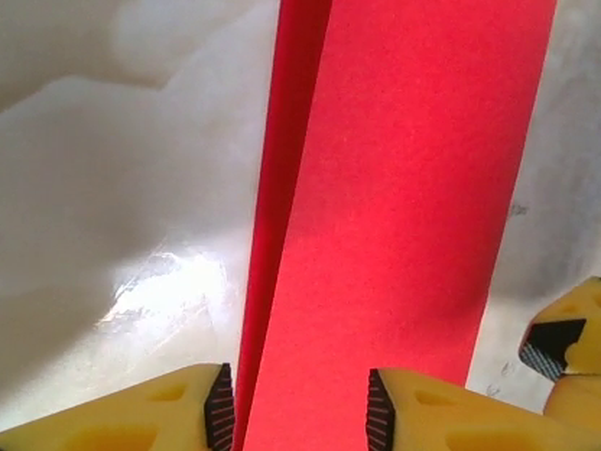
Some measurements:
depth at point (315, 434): 15.4 cm
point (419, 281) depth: 16.4 cm
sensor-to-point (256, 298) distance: 12.6 cm
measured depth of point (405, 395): 8.1 cm
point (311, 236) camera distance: 12.9 cm
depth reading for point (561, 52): 18.2 cm
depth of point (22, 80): 8.2 cm
